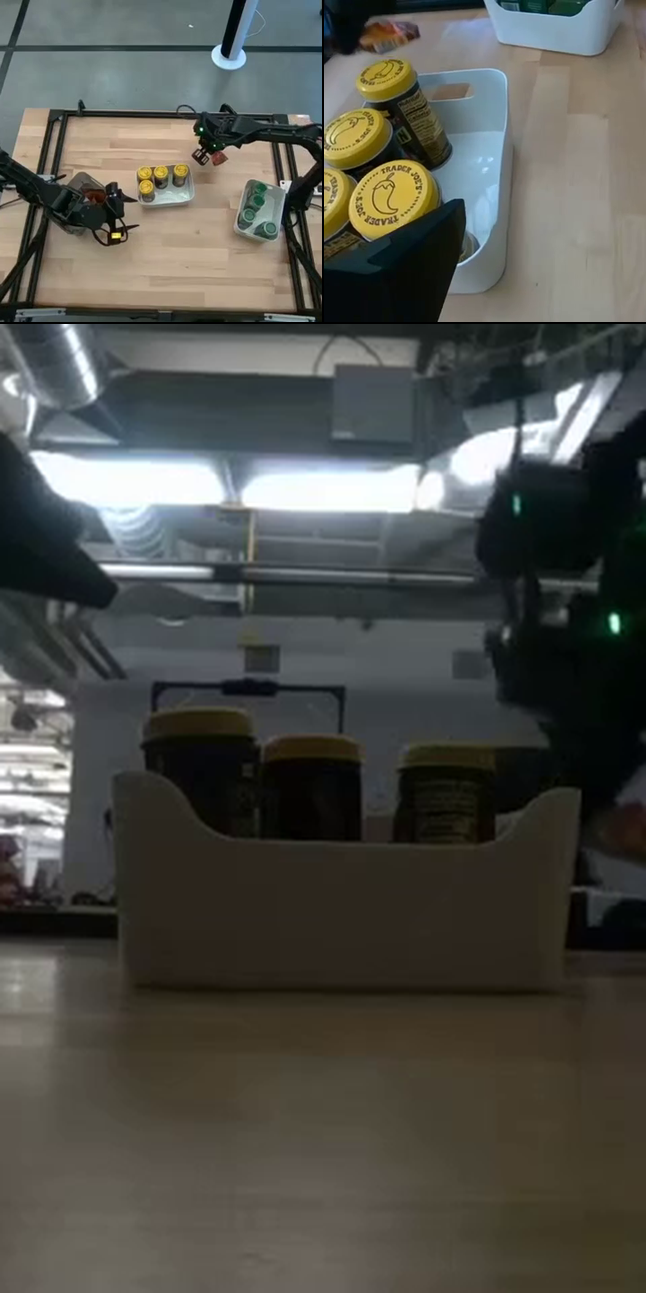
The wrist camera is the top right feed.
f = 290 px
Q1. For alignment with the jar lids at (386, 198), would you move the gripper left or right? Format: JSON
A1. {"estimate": "left"}

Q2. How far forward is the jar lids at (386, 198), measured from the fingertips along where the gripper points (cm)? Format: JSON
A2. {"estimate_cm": 4.6}

